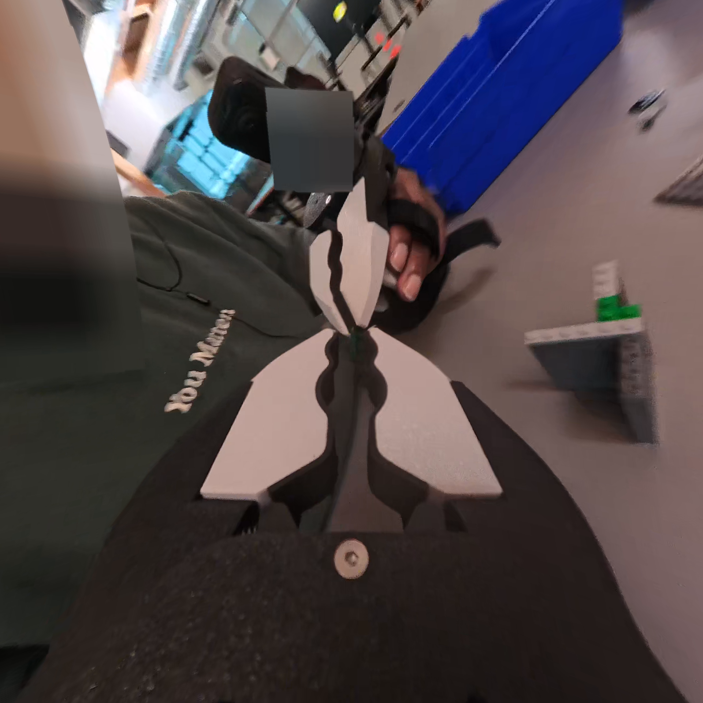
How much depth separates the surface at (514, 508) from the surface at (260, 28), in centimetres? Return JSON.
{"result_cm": 438.9}

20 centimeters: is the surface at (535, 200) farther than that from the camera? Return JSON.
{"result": true}

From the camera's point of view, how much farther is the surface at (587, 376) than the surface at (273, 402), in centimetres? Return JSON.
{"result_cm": 9.5}

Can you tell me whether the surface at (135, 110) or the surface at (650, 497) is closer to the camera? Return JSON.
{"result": "surface at (650, 497)"}

